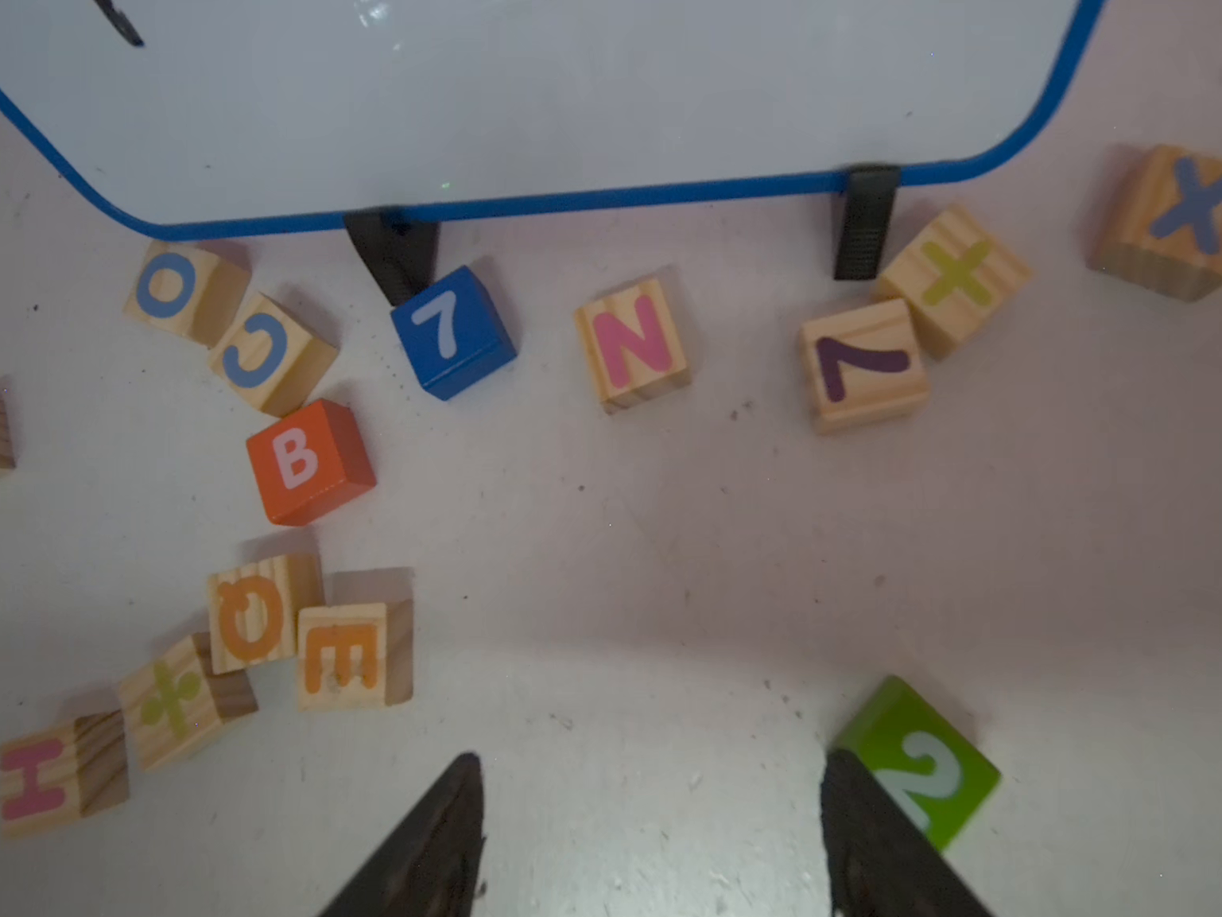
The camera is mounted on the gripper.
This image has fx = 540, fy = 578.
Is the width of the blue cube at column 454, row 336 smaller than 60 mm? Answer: yes
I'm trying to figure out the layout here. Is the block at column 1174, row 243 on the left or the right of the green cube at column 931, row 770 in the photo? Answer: right
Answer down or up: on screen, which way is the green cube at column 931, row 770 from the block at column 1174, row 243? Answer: down
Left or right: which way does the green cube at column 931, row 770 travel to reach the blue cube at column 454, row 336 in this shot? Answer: left
